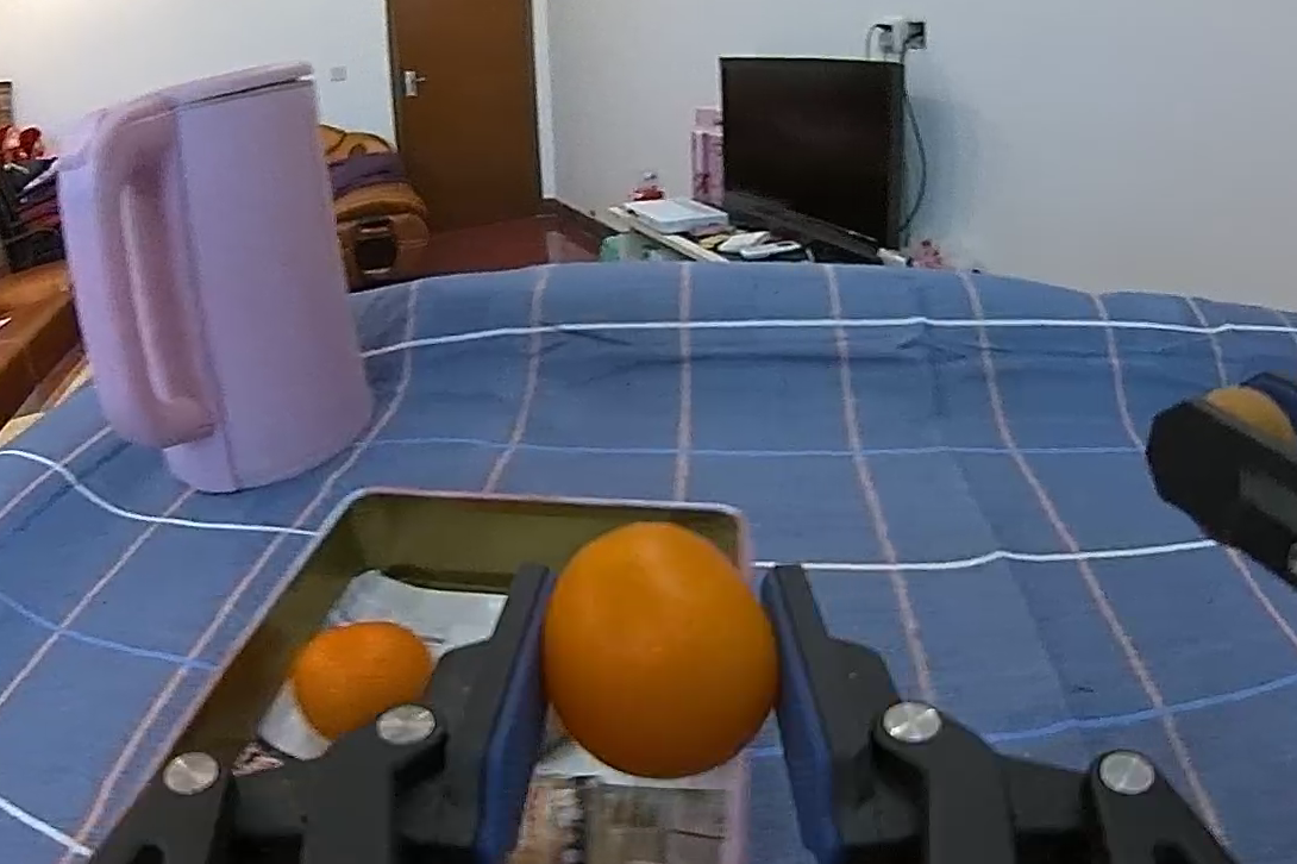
Q: Is the arm more likely to bump nearby things while moving the orange at <656, 638> than while moving the tall pink kettle at <193, 198>?
A: No
Q: If a hand at the photo's centre retreats from the tall pink kettle at <193, 198>, does it go right or left?
A: Right
Q: Were both items moved onto the same ray from the camera without changing their distances, which would be the occluded one, the tall pink kettle at <193, 198> or the orange at <656, 638>?
A: The tall pink kettle
Q: With only a small cloth at hand, which would be easier to cover completely, the tall pink kettle at <193, 198> or the orange at <656, 638>?
A: The orange
Q: Taking image rows numbered from the top, is the row of the tall pink kettle at <193, 198> minus the row of the orange at <656, 638> negative or positive?
A: Negative
Q: On the horizontal interval spanning the centers of the tall pink kettle at <193, 198> and the orange at <656, 638>, which end, right or left, is the tall pink kettle at <193, 198> at?
A: Left
